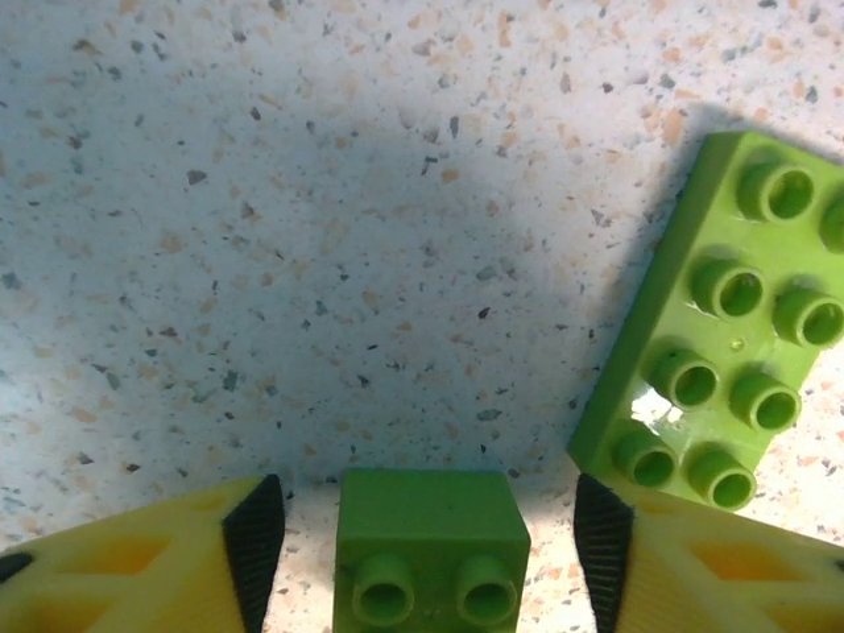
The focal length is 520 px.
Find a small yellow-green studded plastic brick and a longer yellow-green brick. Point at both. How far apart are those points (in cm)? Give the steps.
Small yellow-green studded plastic brick: at (433, 547), depth ≈ 8.1 cm
Longer yellow-green brick: at (719, 350), depth ≈ 8.7 cm
Difference across the image ≈ 5.8 cm
Depth difference = 8.7 − 8.1 = 0.6 cm
Total distance = √(difference across the image² + depth difference²) = √(5.8² + 0.6²) = 5.8 cm
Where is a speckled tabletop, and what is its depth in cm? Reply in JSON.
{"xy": [330, 264], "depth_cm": 8.7}
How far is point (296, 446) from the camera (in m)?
0.10
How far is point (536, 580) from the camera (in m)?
0.11
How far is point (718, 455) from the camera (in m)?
0.09
